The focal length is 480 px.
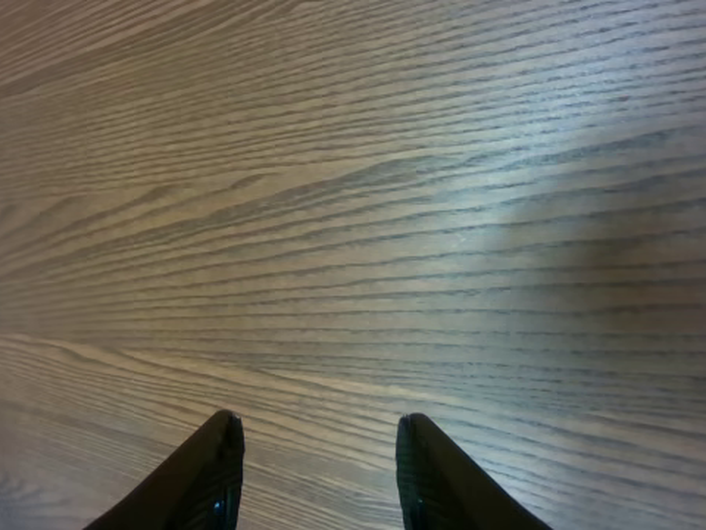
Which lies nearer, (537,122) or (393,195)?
(537,122)

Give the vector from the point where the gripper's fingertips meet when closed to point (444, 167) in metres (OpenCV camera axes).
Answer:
(0.050, -0.080, 0.131)

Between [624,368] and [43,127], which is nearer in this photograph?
[624,368]

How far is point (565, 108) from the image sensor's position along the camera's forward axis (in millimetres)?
200

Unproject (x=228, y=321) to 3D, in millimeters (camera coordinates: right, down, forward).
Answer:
(-80, 36, 302)

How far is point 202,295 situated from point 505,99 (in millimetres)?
212

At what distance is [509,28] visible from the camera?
202mm

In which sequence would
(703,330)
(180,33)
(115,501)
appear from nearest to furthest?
1. (703,330)
2. (180,33)
3. (115,501)

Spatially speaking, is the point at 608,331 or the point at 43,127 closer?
the point at 608,331

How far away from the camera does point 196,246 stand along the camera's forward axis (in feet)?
0.99

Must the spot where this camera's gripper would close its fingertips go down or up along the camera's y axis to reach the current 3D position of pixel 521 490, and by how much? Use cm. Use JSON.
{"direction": "down", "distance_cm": 7.8}

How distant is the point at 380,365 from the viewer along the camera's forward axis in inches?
10.33

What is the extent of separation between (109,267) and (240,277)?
12.3 centimetres

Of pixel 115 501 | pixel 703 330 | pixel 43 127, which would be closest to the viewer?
pixel 703 330

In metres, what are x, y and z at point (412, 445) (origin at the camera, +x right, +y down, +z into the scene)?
(0.010, 0.031, 0.084)

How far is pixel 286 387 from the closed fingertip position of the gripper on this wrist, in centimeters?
20.7

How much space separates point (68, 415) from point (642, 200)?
0.45m

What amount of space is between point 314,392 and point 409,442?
0.21 metres

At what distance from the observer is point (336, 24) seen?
0.23 metres

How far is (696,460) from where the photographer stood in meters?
0.21

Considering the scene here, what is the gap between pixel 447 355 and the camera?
0.802 feet

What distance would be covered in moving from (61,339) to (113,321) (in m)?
0.08

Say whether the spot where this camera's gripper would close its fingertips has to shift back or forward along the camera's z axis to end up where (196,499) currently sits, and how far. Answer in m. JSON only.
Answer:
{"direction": "back", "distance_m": 0.030}

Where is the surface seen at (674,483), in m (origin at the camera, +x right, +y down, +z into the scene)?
(0.137, 0.093, 0.213)

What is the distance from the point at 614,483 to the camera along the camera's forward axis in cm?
22.4

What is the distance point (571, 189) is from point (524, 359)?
8.0 centimetres

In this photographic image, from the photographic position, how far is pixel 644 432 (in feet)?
0.70
